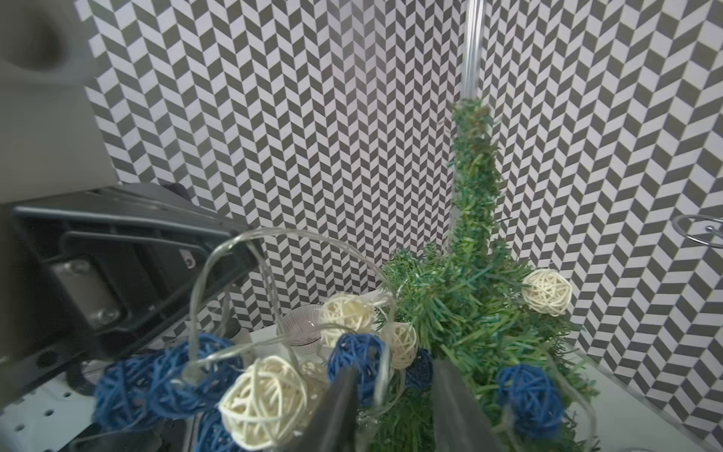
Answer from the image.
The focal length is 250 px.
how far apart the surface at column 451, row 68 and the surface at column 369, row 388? Just about 0.767 m.
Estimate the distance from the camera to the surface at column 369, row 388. The depth is 0.106 m.
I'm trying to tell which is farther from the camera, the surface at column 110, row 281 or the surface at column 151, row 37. My answer is the surface at column 151, row 37.
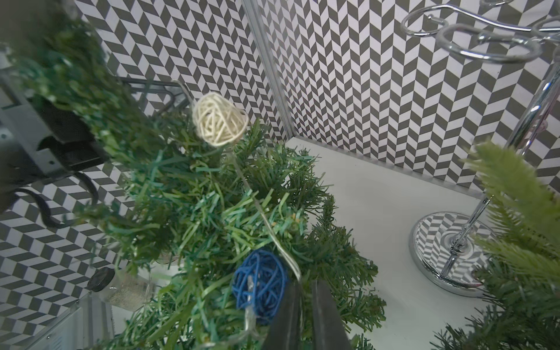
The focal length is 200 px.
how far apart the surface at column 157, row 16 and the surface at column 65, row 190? Just about 0.445 m.
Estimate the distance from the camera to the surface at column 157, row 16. The depth is 0.466 m.
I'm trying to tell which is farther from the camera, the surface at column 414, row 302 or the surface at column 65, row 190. My answer is the surface at column 65, row 190.
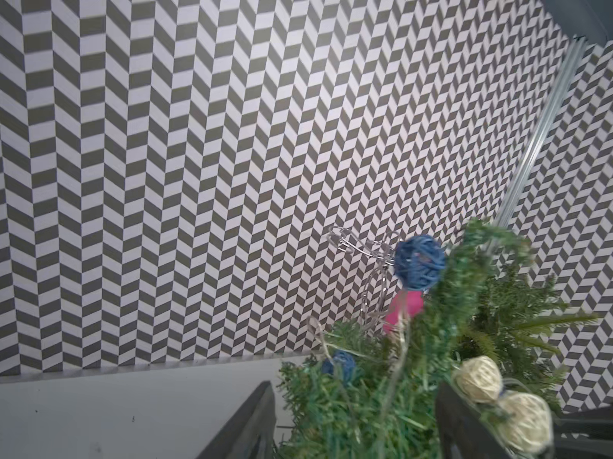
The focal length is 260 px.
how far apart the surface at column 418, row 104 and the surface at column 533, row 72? Just about 0.373 m.
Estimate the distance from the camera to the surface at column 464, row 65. The depth is 0.551 m.
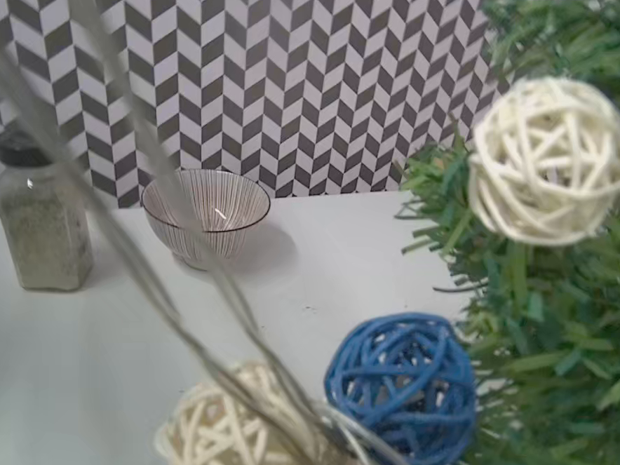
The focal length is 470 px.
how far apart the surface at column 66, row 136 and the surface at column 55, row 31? Just about 0.102 m.
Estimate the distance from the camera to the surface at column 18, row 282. The depth is 0.381 m.
